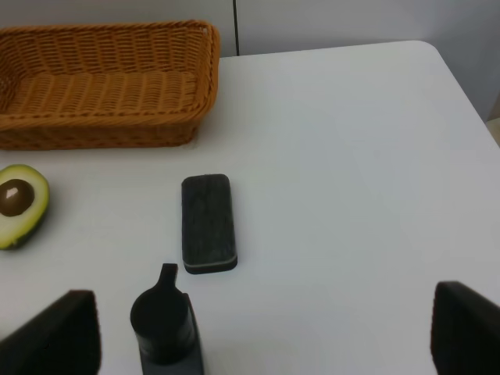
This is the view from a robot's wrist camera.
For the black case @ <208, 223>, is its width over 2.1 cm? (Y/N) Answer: Y
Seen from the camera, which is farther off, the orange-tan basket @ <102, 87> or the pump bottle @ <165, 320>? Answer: The orange-tan basket, it's more distant.
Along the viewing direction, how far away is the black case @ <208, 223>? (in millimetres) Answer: 447 mm or so.
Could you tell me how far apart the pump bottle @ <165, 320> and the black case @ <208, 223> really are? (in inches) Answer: My estimate is 7.8 in.
